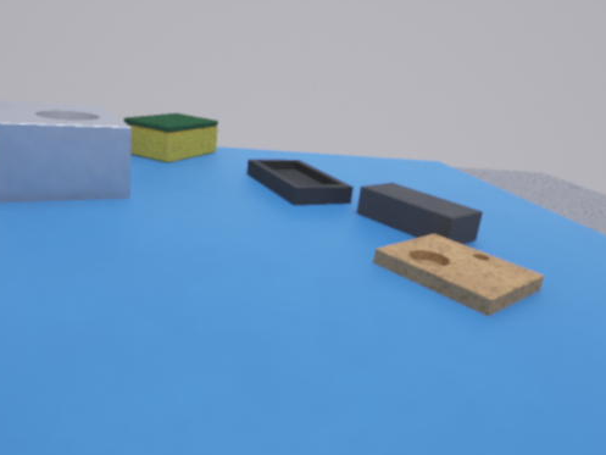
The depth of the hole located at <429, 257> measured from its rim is 6 millimetres.
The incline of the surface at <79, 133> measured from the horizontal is 90 degrees.
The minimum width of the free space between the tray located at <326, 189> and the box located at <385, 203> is 23 millimetres.
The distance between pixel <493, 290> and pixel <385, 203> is 136 millimetres.
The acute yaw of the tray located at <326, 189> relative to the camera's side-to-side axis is 62 degrees.
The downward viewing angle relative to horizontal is 18 degrees.
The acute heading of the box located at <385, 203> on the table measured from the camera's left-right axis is 48 degrees.
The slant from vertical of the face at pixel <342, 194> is 0 degrees.
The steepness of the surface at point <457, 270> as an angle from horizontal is 0 degrees.
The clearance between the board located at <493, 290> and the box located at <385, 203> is 5 millimetres.
